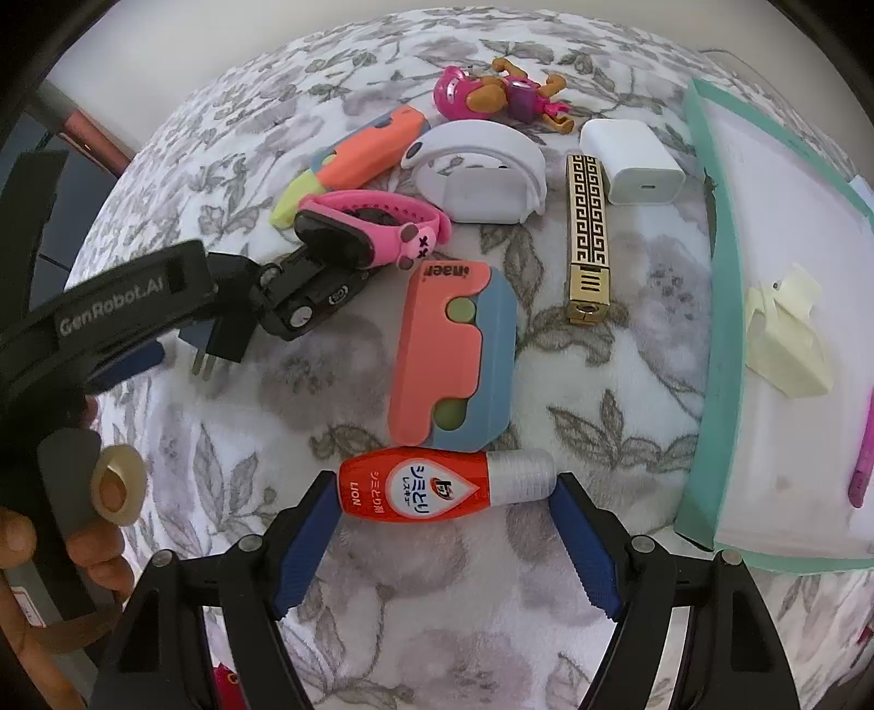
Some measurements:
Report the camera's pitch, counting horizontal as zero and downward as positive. 71°
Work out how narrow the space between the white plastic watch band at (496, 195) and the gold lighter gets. 1.0 cm
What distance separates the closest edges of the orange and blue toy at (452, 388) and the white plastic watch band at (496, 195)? 3.2 cm
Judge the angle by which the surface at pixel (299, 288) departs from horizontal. 17°
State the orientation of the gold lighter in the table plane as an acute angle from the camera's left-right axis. 81°
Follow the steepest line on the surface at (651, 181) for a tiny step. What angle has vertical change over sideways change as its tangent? 88°
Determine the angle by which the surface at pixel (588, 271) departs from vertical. 87°
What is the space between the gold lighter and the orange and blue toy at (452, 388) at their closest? 2.0 cm
